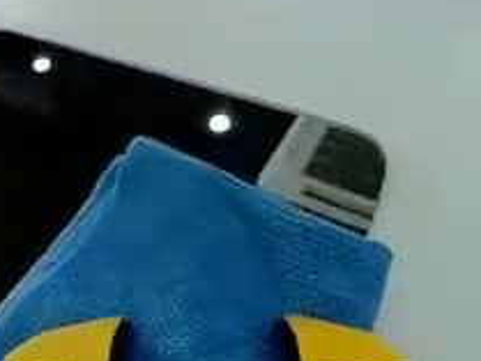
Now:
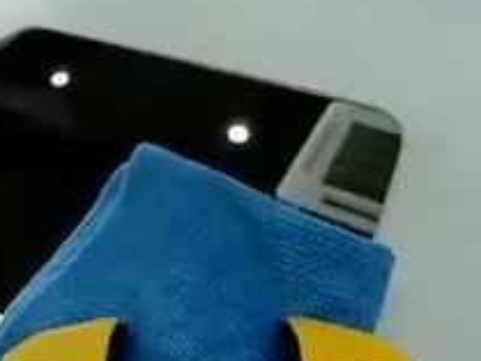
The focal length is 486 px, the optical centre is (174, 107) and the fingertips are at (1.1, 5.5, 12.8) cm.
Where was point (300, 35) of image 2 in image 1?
[280, 38]
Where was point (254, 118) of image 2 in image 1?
[233, 108]
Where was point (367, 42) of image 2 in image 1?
[350, 48]
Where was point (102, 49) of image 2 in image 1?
[71, 53]
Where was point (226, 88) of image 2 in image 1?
[200, 95]
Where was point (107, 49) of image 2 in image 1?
[76, 54]
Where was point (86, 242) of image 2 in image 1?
[81, 238]
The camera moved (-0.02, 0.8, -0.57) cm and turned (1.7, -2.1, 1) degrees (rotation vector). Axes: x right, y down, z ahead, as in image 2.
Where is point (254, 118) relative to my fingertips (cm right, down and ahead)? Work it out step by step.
In image 1: (233, 108)
Lens distortion: small
With the camera's turn undone = (233, 108) rotated by (-1.7, 2.1, -1) degrees = (251, 121)
Disparity in x = 251 − 254 = -3 px, too small to triangulate
Depth by eye ≈ 21.2 cm
Right of the camera = (x − centre x) × depth ÷ focal length = (254 − 174) × 21.2 ÷ 486 = 3.5 cm
Down from the camera = (y − centre y) × depth ÷ focal length = (118 − 107) × 21.2 ÷ 486 = 0.5 cm
From the fingertips = (right, down, depth) − fingertips = (3.5, 0.5, 21.2) − (1.1, 5.5, 12.8) = (2.4, -5.0, 8.4) cm
If I closed now, would that point be between the fingertips? no
